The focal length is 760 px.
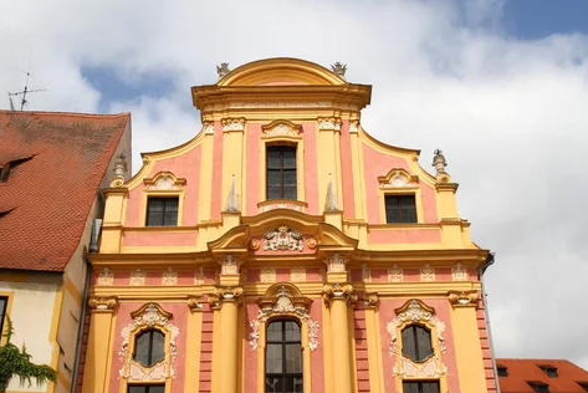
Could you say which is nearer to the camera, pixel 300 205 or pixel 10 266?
pixel 10 266

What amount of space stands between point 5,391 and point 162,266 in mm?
4955

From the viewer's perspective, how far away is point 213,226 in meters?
19.9

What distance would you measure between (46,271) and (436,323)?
937 cm

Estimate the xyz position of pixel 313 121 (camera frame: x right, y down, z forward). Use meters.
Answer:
(0.57, -2.16, 21.83)

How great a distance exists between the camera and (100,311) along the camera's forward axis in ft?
61.9

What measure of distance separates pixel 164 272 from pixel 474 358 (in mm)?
7981

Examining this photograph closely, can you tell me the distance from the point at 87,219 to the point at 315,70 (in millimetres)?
7842

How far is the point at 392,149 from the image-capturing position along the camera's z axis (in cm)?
2151

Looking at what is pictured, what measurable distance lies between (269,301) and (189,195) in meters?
3.96

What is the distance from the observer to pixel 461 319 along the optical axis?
18739mm

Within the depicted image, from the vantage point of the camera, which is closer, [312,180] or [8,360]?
[8,360]

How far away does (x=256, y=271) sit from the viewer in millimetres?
19279

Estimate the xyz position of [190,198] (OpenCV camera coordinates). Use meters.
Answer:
(-2.82, 0.05, 20.75)

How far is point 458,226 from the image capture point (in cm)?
1985

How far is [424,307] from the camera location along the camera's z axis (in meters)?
18.9

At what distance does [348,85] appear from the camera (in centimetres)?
2207

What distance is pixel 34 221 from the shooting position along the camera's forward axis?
18.9m

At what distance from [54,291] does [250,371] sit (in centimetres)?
491

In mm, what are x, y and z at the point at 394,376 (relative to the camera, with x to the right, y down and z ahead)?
(2400, 4281, 18070)
